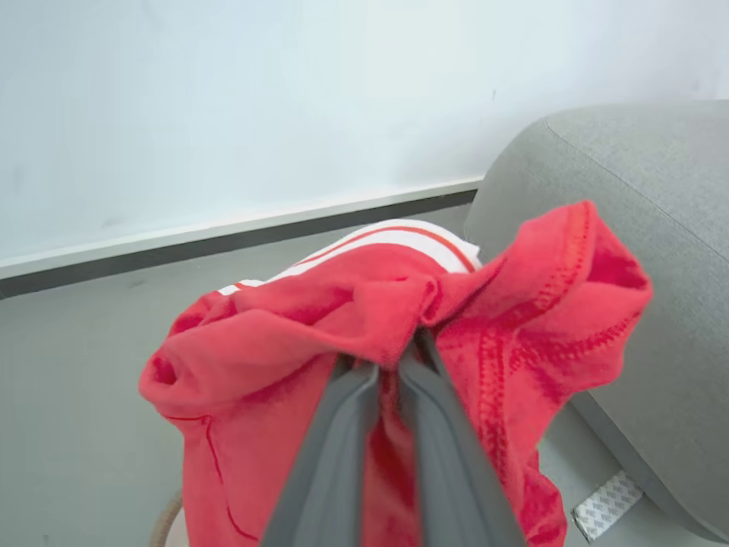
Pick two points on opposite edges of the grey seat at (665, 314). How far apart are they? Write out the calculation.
Real size ~ 54.5 cm
Opposite edges: (665, 102), (665, 510)
Size in pixels = 510 - 102 = 408 px
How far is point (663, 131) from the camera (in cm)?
45.2
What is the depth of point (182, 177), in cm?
55.7
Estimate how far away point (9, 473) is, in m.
0.41
